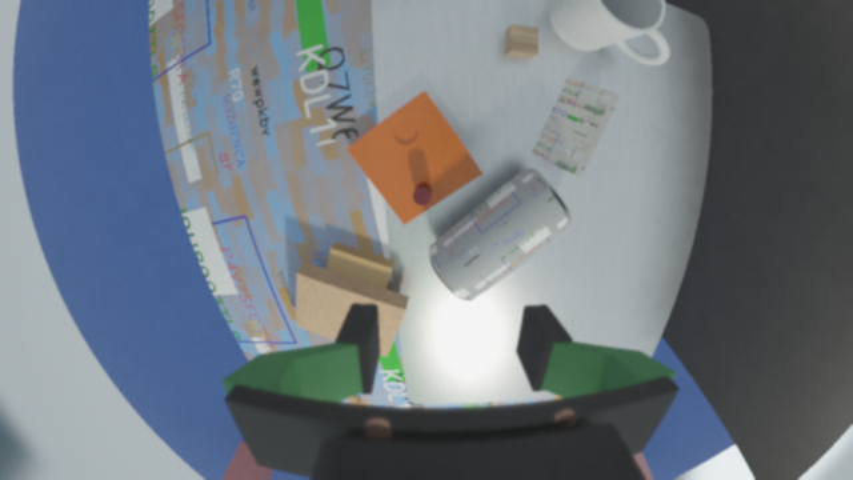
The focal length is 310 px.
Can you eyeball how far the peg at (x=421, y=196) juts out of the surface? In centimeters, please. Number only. 2.2
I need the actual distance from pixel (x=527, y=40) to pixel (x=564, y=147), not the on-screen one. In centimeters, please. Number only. 10.0
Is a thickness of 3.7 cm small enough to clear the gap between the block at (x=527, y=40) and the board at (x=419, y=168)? yes
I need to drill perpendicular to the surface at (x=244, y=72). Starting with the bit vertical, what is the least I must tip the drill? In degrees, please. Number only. 0
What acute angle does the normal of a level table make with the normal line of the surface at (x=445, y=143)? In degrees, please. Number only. 0
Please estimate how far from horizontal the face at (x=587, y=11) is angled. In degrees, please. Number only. 90
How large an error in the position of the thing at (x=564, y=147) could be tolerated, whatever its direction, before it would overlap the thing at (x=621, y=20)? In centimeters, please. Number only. 3.1
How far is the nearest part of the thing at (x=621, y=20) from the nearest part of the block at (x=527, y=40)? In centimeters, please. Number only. 2.5
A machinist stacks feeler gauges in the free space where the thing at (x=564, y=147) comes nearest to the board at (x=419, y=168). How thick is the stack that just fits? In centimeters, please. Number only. 5.2
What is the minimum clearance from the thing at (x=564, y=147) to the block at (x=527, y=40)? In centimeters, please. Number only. 3.9
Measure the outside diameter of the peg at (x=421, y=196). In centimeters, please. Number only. 1.6
